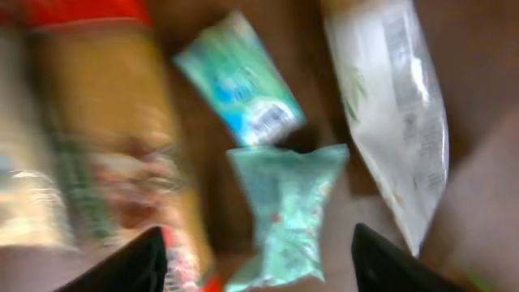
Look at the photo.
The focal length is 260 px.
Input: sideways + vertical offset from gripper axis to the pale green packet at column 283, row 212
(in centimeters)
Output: right by 1.6cm and down by 4.9cm
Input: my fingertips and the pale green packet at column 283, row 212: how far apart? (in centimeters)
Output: 8.9cm
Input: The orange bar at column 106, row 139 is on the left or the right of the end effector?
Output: left
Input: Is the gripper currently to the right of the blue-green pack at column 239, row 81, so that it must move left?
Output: yes
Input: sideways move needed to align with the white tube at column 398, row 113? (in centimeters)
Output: right by 9.4cm
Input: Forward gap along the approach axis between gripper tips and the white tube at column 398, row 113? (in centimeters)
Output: 9.9cm
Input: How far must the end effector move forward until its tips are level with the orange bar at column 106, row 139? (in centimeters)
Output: 7.3cm
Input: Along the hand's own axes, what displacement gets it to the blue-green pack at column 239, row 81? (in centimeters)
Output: left by 1.3cm, up by 3.6cm and forward by 9.8cm
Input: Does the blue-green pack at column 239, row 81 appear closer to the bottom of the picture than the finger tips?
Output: no
